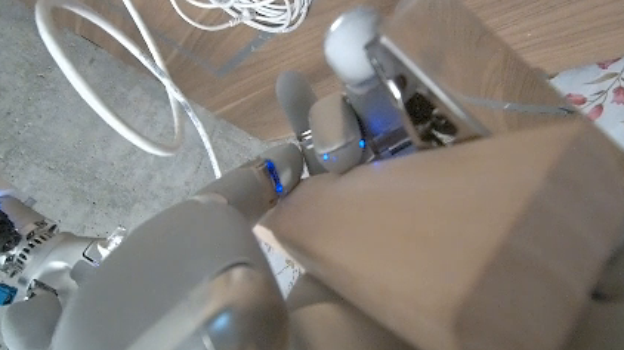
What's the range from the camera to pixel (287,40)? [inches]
Pixel (287,40) sits about 20.1 in away.
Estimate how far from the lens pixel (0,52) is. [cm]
I'd estimate 65.8 cm.
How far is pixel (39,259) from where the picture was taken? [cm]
It's roughly 32.5 cm from the lens.
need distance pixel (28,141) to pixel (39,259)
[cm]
I'd say 50.0 cm.
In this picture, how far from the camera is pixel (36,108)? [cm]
69.0 cm or so.
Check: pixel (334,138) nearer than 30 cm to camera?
yes
